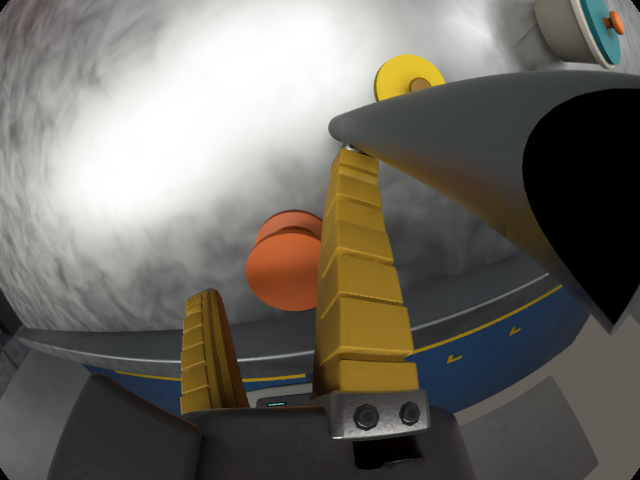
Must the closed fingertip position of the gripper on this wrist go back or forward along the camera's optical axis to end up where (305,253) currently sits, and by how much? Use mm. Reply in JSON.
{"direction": "forward", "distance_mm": 18}

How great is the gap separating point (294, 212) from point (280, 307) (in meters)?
0.076

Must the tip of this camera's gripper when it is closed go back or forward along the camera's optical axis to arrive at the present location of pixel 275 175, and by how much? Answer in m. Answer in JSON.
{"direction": "forward", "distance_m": 0.037}

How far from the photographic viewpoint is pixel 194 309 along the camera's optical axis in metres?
0.119

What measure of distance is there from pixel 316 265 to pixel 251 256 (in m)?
0.045

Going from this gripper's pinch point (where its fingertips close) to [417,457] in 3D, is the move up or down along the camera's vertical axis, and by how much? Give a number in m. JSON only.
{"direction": "down", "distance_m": 0.017}

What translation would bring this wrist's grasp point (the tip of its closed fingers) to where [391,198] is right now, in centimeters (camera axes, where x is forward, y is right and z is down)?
(5.0, 6.7, -5.6)

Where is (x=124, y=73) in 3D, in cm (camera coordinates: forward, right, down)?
(11.9, -17.2, -14.6)

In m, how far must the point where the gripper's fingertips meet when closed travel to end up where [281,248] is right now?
0.029

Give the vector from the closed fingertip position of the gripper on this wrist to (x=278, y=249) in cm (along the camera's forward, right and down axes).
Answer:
(1.6, -2.1, -1.5)

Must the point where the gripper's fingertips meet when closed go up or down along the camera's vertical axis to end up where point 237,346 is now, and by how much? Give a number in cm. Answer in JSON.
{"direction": "down", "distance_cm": 8.6}

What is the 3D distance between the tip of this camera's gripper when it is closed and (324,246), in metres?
0.069

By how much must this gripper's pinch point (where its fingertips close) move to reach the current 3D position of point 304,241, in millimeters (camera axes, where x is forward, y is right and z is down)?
(14, -3, -21)

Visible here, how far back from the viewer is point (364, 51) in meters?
0.134

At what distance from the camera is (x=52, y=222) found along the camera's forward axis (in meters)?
0.171

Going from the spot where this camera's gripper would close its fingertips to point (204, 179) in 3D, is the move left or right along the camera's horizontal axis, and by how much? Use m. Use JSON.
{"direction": "left", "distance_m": 0.087}

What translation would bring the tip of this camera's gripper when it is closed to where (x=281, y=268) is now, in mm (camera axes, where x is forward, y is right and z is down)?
(23, -20, -2)

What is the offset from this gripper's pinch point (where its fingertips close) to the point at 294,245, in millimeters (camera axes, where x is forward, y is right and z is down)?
(15, -10, -18)

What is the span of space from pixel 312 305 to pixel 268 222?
0.075 m

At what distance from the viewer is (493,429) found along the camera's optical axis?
3.078 m
